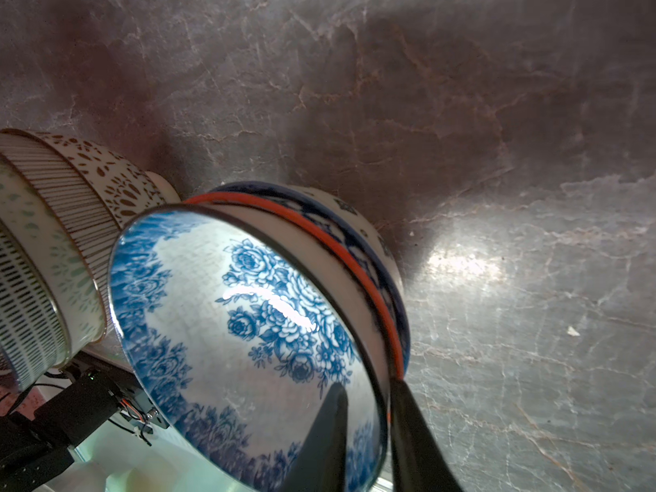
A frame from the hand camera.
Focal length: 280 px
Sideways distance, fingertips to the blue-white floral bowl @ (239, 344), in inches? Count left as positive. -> 2.6
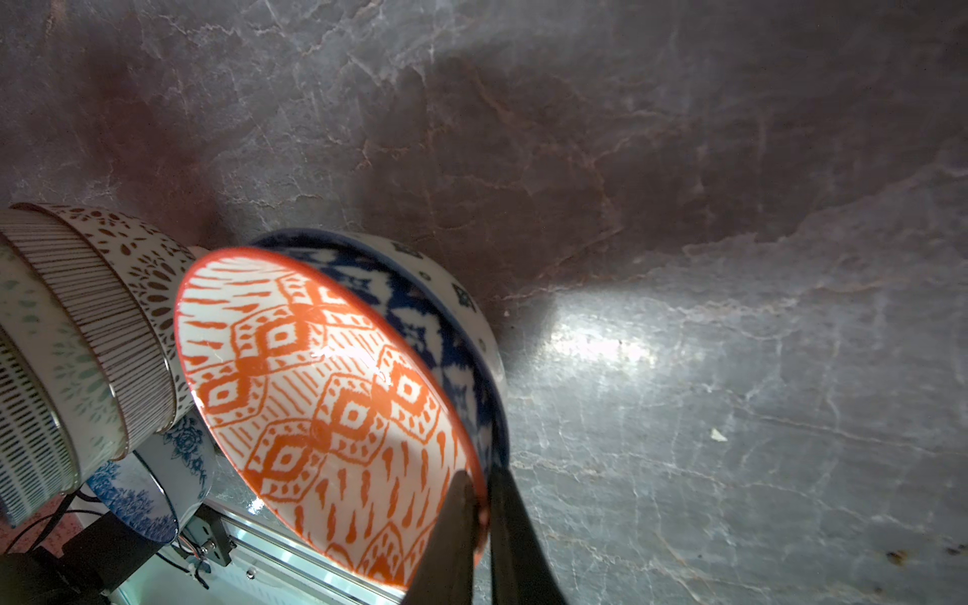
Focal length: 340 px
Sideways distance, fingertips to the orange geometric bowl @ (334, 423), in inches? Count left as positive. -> 2.4
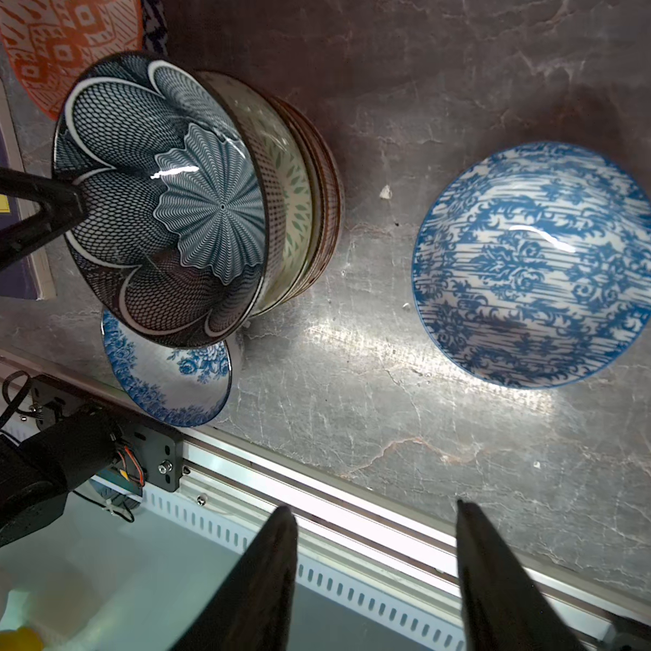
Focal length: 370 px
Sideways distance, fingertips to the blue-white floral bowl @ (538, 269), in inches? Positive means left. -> -4.0
